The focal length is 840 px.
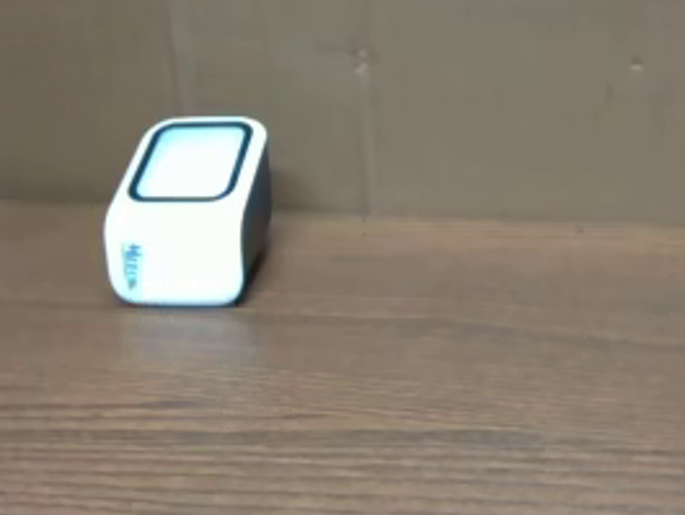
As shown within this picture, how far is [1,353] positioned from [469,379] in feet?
0.910

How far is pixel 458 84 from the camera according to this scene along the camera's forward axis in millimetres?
598

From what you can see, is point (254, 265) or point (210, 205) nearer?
point (210, 205)

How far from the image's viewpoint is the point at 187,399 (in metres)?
0.450

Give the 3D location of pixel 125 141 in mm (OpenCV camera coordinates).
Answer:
(-177, -96, 693)

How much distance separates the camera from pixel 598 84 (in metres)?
0.571

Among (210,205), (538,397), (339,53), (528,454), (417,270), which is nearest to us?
(528,454)

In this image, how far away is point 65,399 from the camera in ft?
1.506

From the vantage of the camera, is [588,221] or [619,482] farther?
[588,221]

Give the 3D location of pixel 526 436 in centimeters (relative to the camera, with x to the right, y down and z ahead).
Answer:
(8.9, 8.6, 40.2)

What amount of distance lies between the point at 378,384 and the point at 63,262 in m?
0.289

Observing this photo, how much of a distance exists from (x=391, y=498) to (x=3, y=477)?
7.30 inches

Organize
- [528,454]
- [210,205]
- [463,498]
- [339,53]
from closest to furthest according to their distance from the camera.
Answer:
[463,498], [528,454], [210,205], [339,53]

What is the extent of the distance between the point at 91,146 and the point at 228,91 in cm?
13.8

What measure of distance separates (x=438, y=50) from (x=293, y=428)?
0.301 meters

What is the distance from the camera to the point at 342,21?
60.0 cm

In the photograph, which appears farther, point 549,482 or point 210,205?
point 210,205

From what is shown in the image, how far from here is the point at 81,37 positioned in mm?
662

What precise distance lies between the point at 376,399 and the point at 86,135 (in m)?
0.391

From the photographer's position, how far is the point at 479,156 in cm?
61.7

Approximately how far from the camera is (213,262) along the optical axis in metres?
0.523

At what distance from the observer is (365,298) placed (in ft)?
1.766

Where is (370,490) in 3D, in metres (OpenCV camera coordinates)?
(0.013, 0.104, 0.376)
